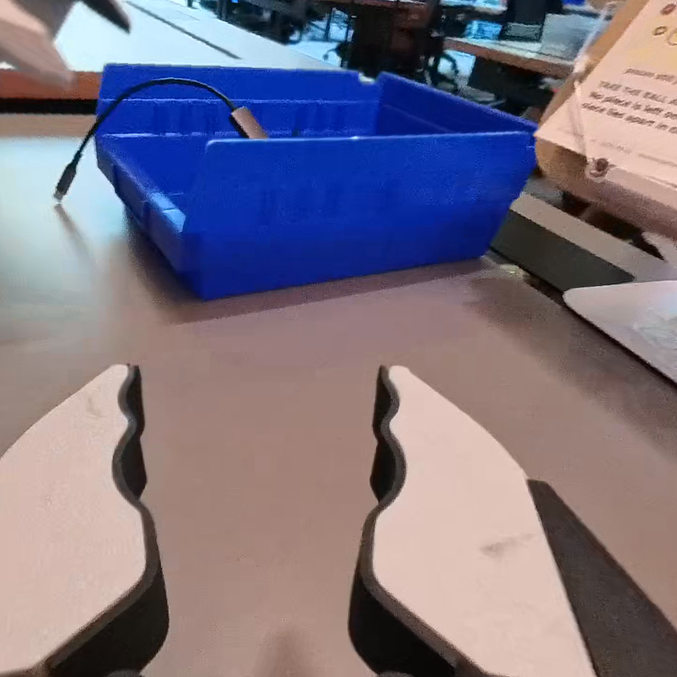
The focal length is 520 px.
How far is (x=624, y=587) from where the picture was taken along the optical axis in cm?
7.6

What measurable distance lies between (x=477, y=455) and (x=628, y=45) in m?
0.354

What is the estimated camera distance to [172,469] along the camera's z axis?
220 mm

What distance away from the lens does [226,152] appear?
0.287m

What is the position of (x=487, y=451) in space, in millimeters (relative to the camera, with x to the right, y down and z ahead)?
(26, 22, 100)

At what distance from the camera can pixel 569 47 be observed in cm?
221.1

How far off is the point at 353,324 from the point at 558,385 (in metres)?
0.130

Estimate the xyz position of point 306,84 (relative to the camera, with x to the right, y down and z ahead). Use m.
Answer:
(-0.038, -0.232, 0.522)

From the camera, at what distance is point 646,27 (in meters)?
0.361

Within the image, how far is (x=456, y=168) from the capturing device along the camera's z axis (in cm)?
39.8

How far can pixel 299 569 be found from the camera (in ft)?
0.633

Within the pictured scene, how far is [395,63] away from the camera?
3.721 m

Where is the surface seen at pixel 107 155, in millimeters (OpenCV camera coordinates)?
(-182, -139, 400)

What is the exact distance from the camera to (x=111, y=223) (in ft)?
1.380
